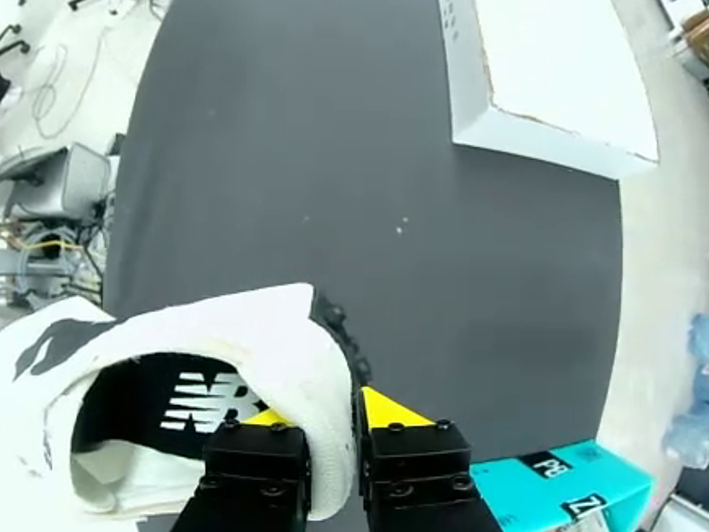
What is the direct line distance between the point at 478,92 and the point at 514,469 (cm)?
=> approximately 44.5cm
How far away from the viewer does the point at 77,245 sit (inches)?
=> approximately 33.8in
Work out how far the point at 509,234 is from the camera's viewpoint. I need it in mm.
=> approximately 389mm
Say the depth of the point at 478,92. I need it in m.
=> approximately 0.307m
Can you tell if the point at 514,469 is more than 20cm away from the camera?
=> yes
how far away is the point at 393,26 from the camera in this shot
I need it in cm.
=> approximately 38.2cm
